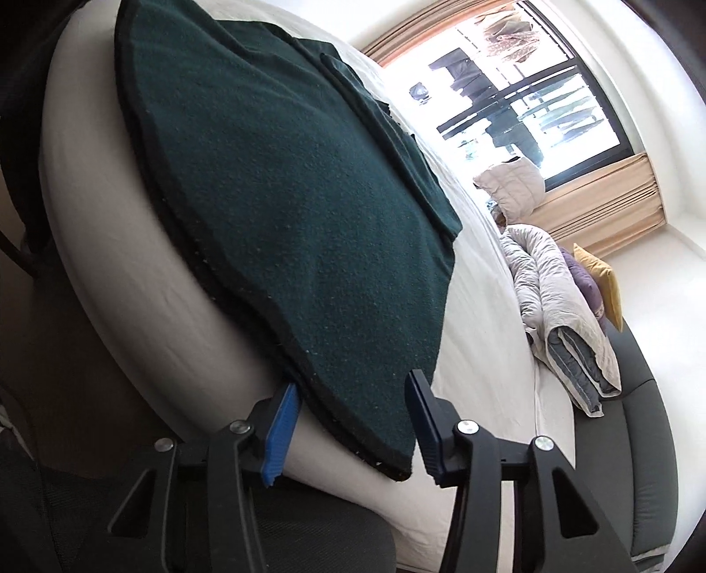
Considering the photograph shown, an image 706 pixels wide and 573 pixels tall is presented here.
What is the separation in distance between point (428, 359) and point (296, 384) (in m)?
0.13

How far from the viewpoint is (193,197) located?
86 millimetres

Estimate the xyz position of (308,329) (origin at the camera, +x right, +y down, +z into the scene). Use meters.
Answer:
(-0.020, 0.011, 0.120)

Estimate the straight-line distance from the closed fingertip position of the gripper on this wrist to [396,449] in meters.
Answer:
0.05

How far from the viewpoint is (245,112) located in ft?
0.39

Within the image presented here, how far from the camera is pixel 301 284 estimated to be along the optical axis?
0.12m

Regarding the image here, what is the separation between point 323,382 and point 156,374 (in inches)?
2.81

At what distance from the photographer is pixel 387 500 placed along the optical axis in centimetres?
13.2

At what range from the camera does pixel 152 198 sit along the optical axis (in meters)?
0.08

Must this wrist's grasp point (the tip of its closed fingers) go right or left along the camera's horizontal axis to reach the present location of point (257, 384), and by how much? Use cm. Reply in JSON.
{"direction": "left", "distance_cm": 4.0}

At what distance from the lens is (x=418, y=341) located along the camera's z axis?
0.20 m

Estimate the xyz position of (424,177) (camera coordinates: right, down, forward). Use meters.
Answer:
(0.115, -0.207, 0.395)

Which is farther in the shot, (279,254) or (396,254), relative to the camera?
(396,254)

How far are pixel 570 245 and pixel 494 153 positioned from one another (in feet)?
4.28

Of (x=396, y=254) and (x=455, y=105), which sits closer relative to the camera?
(x=396, y=254)

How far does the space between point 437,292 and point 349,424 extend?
0.18 metres

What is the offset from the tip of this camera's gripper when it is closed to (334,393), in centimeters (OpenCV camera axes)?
(-1.0, 0.4, -1.0)

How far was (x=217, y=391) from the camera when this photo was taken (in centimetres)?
9.1

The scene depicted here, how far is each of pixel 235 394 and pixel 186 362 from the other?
0.91 inches

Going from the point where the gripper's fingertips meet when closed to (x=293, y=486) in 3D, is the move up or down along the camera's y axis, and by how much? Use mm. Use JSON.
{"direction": "down", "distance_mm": 50}

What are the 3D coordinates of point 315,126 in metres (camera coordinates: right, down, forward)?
(-0.030, -0.138, 0.175)

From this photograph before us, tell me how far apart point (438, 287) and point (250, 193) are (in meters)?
0.21

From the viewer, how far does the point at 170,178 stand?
0.263ft

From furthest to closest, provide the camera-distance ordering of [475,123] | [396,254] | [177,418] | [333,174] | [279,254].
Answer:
[475,123], [396,254], [333,174], [279,254], [177,418]

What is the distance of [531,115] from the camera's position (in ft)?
6.19

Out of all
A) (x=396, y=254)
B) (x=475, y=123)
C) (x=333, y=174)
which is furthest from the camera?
(x=475, y=123)
